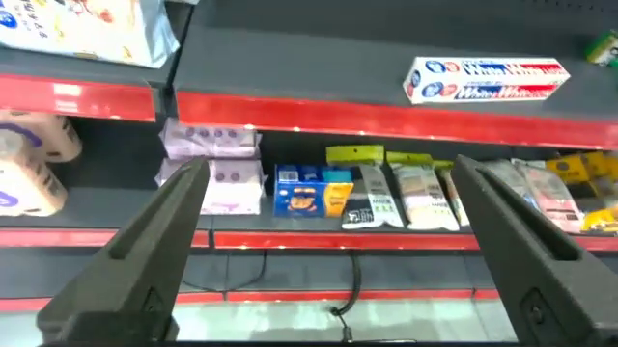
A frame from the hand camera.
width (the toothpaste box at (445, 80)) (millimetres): 54
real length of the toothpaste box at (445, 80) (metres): 0.218
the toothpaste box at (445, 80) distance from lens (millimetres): 380
